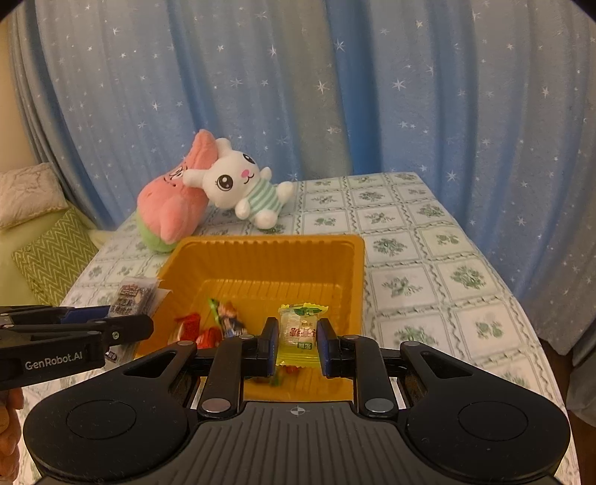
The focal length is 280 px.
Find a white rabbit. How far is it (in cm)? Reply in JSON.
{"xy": [234, 182], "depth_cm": 46.0}
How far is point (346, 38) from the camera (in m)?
0.496
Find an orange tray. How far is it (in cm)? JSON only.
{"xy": [259, 273], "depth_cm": 39.6}
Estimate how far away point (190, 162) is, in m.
0.470
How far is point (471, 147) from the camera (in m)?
0.580
